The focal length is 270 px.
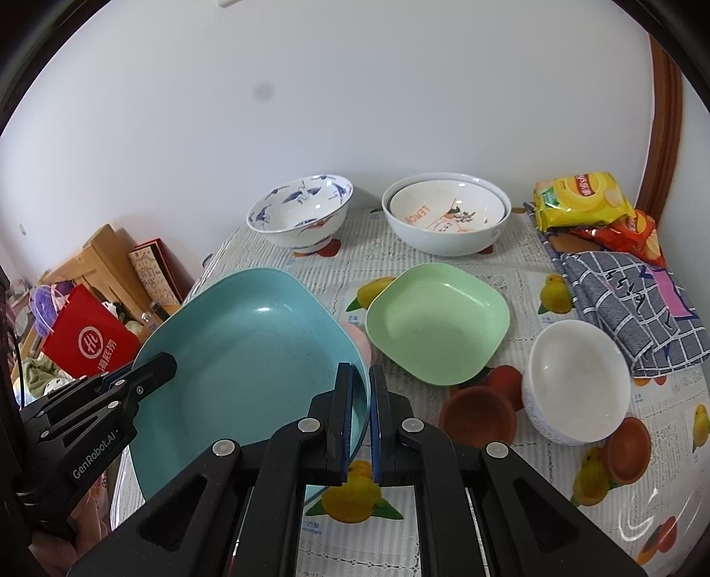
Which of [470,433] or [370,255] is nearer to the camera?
[470,433]

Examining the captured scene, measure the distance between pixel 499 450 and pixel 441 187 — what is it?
45.4cm

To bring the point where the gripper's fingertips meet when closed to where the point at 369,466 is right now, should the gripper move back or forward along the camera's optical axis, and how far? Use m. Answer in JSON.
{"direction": "forward", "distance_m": 0.091}

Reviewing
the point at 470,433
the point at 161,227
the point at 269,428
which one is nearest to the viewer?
the point at 269,428

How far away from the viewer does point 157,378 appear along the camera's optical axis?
13.1 cm

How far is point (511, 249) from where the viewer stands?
14.64 inches

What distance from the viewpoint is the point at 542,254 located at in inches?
13.84

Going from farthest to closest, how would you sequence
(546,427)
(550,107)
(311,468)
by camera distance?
(550,107) → (546,427) → (311,468)

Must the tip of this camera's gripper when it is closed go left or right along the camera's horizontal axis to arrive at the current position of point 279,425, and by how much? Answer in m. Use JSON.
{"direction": "left", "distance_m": 0.045}

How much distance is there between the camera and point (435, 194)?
0.438 m

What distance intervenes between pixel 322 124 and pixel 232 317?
0.401 meters

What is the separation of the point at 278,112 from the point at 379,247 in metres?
0.314

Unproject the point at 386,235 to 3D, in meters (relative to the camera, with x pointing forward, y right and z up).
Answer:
(0.440, 0.043, 0.110)

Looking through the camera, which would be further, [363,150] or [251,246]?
[251,246]

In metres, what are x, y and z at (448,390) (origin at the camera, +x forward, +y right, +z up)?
(0.256, 0.089, -0.088)

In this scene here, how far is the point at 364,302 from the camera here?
343mm

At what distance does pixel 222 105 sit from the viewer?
0.374 meters

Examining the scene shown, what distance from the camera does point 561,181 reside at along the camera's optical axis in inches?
13.19

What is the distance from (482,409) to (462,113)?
443mm

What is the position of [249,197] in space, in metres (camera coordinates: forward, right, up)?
(0.522, -0.238, 0.225)

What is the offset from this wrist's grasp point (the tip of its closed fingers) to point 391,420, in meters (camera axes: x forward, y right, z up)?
(-0.049, 0.008, -0.001)

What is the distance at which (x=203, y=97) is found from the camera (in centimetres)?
35.6

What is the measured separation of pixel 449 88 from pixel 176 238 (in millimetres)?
735

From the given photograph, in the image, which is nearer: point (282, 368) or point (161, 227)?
point (282, 368)

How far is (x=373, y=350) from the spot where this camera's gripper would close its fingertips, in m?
0.174

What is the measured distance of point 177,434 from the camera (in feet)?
0.420

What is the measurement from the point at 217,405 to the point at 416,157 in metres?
0.470
